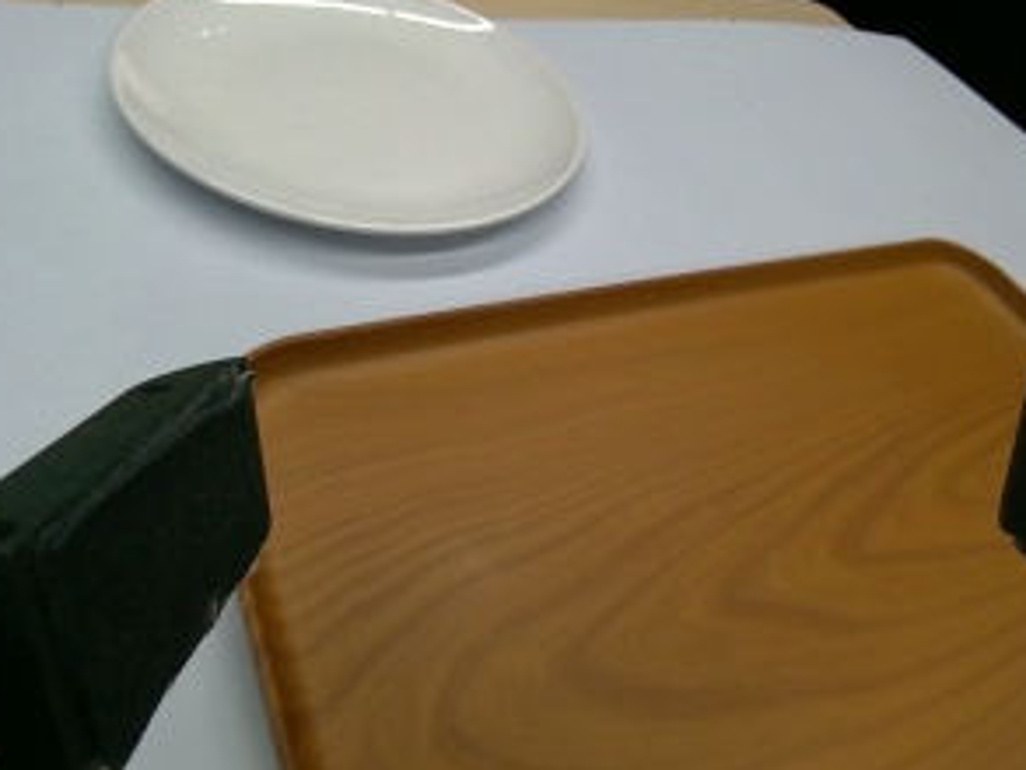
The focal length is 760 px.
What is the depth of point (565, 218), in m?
0.340
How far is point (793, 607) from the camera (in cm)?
23.6
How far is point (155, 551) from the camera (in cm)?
7.1
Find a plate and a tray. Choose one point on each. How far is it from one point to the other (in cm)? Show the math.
Plate: at (344, 103), depth ≈ 34.5 cm
Tray: at (663, 540), depth ≈ 23.9 cm
Offset across the image ≈ 22.2 cm
Depth offset = 34.5 - 23.9 = 10.6 cm
Straight-line distance = √(offset across the image² + depth offset²) = √(22.2² + 10.6²) = 24.6 cm
